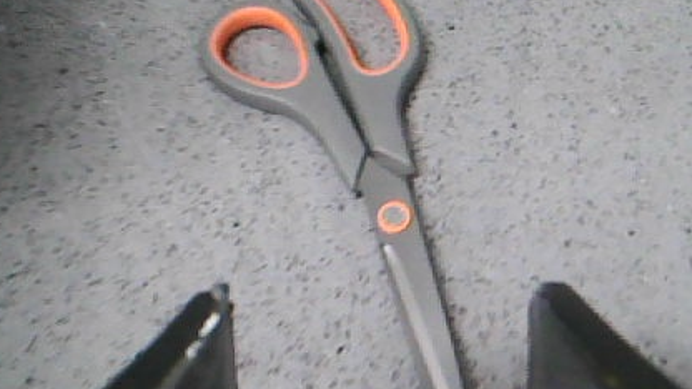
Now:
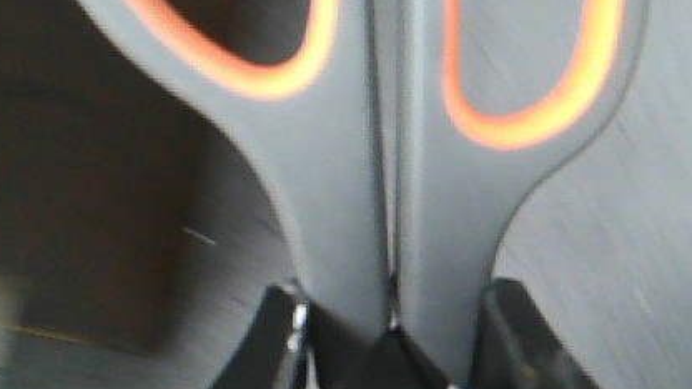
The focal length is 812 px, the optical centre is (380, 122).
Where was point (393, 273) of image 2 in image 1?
moved
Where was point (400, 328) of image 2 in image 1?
moved
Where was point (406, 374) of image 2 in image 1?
moved
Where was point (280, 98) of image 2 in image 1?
moved
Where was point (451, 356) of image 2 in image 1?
moved
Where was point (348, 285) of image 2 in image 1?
moved
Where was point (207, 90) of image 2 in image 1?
moved
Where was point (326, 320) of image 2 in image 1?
moved
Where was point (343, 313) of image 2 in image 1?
moved
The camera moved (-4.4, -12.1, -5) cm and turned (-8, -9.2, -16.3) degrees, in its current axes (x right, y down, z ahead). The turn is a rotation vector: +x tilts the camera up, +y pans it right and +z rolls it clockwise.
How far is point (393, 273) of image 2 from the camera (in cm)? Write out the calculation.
Match in image 1: it moved, so can't triangulate
Estimated depth ~ 11.7 cm
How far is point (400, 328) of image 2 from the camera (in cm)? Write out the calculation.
Match in image 1: it moved, so can't triangulate
Estimated depth ~ 11.3 cm
